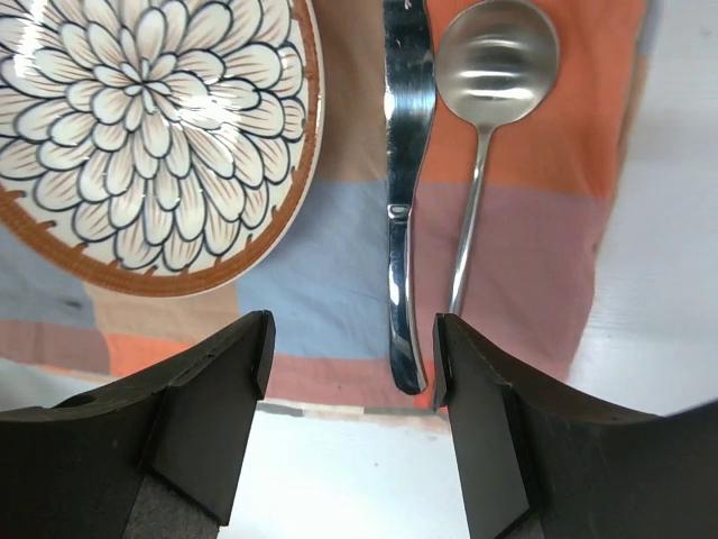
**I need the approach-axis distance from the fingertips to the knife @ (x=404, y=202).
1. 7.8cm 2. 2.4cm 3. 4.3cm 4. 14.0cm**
1

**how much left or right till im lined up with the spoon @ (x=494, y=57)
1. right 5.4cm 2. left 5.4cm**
1

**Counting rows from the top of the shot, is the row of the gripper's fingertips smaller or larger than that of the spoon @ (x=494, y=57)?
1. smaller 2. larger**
2

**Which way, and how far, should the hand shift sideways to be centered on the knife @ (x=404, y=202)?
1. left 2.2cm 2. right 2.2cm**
2

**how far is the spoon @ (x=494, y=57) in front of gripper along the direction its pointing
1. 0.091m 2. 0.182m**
1

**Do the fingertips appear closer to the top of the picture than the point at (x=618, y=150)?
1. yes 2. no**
2

